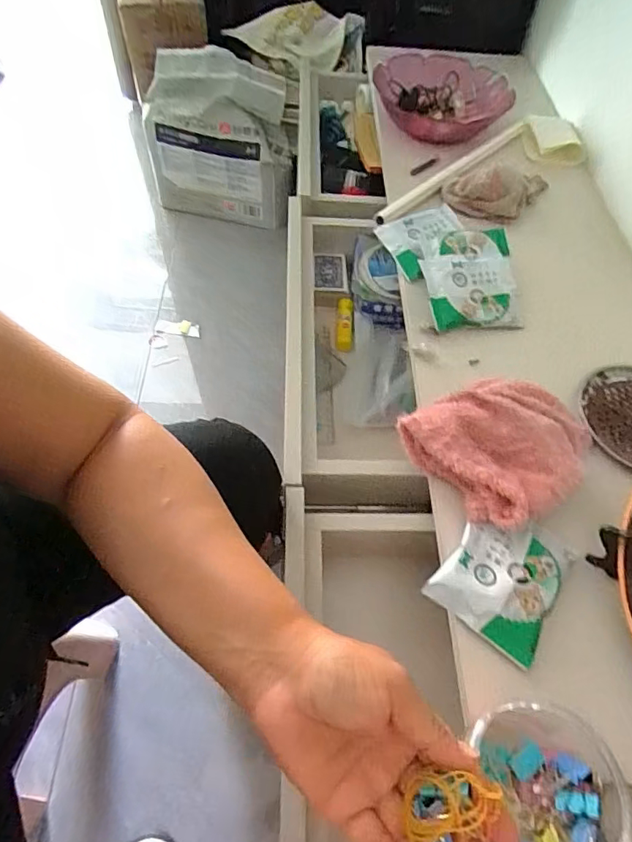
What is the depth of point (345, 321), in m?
0.73
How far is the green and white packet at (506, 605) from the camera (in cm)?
42.2
